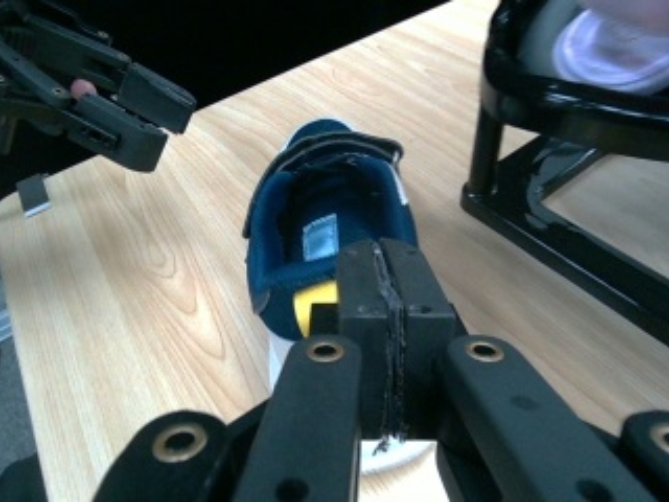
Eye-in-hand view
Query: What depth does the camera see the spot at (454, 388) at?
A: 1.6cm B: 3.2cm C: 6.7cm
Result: C
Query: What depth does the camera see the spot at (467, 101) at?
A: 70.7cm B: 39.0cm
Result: B
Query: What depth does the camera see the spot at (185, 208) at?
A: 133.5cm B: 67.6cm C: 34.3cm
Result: C
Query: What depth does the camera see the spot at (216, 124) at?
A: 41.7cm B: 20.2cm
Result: A
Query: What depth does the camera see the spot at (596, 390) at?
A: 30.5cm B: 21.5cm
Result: B
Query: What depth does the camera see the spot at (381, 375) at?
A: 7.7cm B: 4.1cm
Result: A
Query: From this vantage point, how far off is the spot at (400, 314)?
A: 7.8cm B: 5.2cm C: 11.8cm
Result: A
